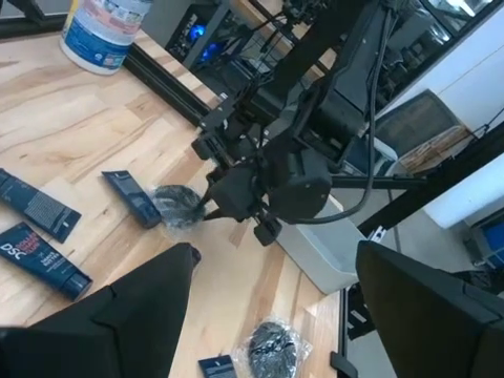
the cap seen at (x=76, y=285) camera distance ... 34 cm
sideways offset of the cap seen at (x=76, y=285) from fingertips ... left 18 cm
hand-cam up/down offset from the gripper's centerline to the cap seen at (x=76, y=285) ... down 15 cm
